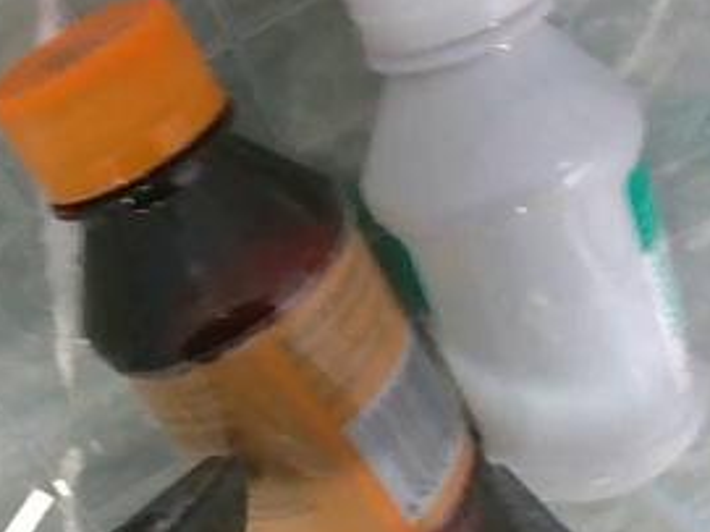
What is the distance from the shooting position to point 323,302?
14.3cm

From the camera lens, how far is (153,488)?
7.71 inches

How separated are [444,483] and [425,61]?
0.064 metres

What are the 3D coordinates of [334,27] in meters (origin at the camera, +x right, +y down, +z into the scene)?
(-0.003, -0.040, 0.179)

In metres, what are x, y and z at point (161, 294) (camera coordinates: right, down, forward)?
(-0.026, 0.004, 0.138)

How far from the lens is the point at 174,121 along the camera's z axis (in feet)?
0.443

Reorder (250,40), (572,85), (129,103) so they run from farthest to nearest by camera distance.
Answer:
(250,40), (572,85), (129,103)

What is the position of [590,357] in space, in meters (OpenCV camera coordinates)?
(0.038, 0.015, 0.164)

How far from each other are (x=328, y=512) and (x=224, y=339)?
0.104 ft

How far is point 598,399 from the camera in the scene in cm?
16.7

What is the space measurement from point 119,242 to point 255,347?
0.023 meters

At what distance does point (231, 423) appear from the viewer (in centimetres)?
14.5

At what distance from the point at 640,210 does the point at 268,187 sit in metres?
0.059

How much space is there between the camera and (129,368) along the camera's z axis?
0.144 meters

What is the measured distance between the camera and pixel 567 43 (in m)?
0.155

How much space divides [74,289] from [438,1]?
7.9cm

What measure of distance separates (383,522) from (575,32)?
10.0 centimetres

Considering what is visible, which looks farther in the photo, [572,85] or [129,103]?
[572,85]

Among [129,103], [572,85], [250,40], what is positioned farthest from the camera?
[250,40]

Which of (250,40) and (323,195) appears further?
(250,40)

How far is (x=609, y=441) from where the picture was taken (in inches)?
6.72

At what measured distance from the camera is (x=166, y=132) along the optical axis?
134 mm
